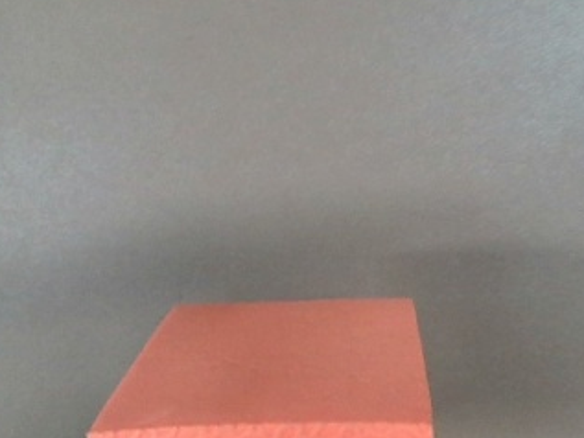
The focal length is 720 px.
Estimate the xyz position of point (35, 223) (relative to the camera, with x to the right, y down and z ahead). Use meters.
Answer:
(-0.095, 0.002, 0.271)

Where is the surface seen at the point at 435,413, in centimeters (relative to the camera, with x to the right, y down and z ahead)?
(5.2, 7.0, 25.0)

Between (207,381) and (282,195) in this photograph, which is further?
(282,195)

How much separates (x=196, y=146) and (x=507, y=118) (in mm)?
107

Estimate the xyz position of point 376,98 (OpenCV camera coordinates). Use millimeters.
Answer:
(29, -41, 243)

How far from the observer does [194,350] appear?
0.15m

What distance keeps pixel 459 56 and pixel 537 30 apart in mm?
26

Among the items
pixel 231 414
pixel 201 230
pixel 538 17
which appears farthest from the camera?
pixel 201 230

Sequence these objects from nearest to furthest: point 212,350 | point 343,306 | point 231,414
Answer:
point 231,414
point 212,350
point 343,306

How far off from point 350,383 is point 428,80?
139mm

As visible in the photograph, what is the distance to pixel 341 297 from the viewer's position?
25.2 cm

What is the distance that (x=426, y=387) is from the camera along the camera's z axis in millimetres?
128

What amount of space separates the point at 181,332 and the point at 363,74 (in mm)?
122

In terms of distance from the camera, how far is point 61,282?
272 millimetres

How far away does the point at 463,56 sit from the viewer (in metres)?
0.24

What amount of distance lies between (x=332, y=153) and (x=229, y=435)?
14.7 centimetres

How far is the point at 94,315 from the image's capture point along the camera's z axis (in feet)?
0.89

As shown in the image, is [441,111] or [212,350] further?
[441,111]

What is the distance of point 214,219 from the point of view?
0.846ft

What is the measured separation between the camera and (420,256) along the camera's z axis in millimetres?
246

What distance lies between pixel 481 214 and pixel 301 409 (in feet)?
0.46

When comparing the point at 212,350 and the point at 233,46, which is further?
the point at 233,46

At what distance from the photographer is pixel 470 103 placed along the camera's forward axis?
0.780 ft
